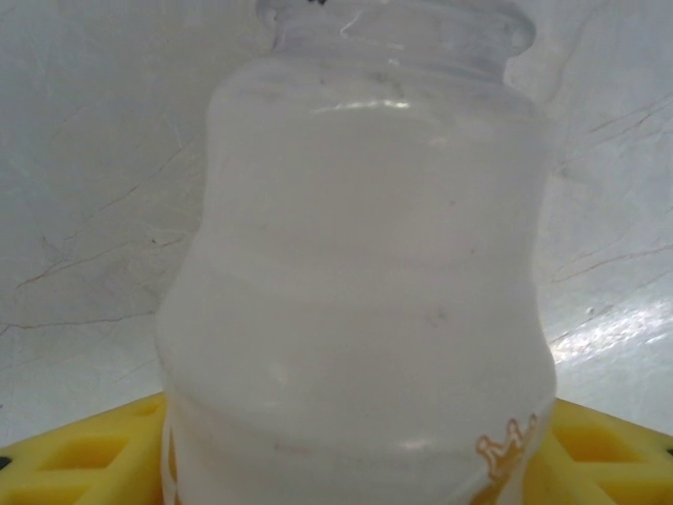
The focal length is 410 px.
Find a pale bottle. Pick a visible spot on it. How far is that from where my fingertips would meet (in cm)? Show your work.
Where the fingertips would meet: pixel (333, 410), depth: about 9.3 cm
Pale bottle: pixel (358, 263), depth: about 12.9 cm
Ahead = object depth - fingertip depth = 12.9 - 9.3 = 3.6 cm
Right of the fingertips: about 0.8 cm
Down from the fingertips: about -3.2 cm
Total distance = sqrt(ahead^2 + right^2 + down^2) = sqrt(3.6^2 + 0.8^2 + (-3.2)^2) = 4.9 cm
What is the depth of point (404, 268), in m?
0.129
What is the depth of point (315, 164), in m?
0.132
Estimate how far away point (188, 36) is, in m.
0.139
